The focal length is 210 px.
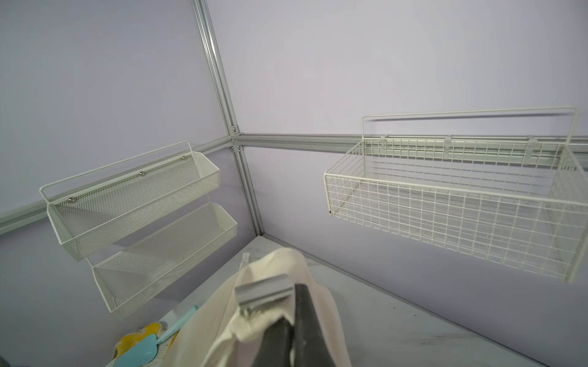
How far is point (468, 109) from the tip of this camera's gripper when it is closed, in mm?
377

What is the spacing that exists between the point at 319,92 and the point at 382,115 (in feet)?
0.51

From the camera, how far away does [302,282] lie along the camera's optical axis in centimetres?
9.9

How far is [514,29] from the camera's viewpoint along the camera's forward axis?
0.836 ft

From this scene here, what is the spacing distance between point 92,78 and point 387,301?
34.23 inches

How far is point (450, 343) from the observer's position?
42.8cm

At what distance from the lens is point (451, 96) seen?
0.32 meters

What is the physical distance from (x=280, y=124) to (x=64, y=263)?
60.2 cm

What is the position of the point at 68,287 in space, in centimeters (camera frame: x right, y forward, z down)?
(-52.0, 48.2, 23.9)

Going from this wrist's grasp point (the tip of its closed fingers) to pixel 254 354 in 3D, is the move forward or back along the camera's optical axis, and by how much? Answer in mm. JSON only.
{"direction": "back", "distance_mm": 27}

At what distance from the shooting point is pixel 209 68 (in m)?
0.66

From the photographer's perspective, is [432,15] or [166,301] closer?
[432,15]

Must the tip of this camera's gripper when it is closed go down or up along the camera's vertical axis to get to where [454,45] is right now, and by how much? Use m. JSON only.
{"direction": "up", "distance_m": 0.229}

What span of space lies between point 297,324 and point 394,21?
1.363ft

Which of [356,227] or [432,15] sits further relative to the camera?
[356,227]

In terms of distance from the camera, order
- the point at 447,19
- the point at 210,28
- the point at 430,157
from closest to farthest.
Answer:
the point at 447,19 < the point at 430,157 < the point at 210,28

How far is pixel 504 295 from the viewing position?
38.7 centimetres

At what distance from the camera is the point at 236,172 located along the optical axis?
2.609 feet

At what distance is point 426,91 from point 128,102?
0.66m

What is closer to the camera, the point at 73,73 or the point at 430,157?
the point at 430,157

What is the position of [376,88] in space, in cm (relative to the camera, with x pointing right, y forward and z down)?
(16.1, 38.5, -15.8)

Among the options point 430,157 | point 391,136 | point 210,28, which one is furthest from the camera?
point 210,28

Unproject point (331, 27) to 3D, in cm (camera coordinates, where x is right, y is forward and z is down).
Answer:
(7.9, 39.5, -27.1)

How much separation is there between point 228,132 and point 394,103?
0.55 metres

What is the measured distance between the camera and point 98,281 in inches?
18.34

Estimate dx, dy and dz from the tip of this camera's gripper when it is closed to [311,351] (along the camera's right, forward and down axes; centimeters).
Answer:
(0.5, -3.6, -0.4)

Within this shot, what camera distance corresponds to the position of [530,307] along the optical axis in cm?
36.8
